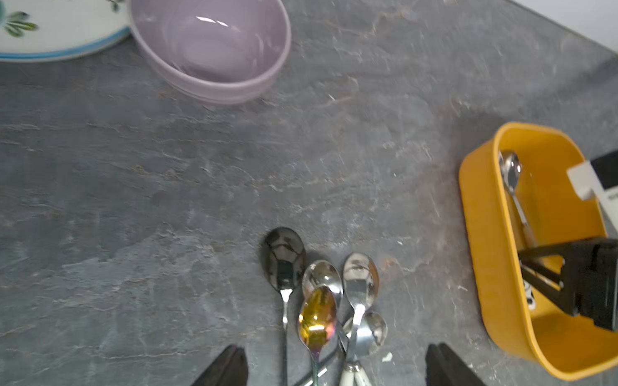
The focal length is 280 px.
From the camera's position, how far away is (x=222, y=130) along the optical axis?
0.268 m

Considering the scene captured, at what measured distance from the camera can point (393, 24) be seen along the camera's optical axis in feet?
1.203

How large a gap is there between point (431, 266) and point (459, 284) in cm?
4.1

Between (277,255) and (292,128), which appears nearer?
(277,255)

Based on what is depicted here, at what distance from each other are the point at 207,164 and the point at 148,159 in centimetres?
4.4

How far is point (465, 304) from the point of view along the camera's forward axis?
0.295 metres

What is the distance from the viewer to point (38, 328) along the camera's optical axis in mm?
201

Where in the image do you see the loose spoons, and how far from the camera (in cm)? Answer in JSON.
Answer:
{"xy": [318, 321], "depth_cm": 23.1}

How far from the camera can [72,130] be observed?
0.235m

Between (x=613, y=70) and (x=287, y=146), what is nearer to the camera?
(x=287, y=146)

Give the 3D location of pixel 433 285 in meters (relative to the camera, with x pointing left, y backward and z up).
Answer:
(-0.136, -0.290, -0.094)

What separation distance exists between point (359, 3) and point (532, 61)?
328 millimetres

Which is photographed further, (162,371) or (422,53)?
(422,53)

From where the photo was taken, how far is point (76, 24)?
246 millimetres

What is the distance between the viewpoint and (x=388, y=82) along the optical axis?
34.1cm

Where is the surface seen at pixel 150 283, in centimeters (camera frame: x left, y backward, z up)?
(11.8, -22.3, -6.5)

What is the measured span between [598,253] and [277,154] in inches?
11.93

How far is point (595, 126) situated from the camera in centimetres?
46.0
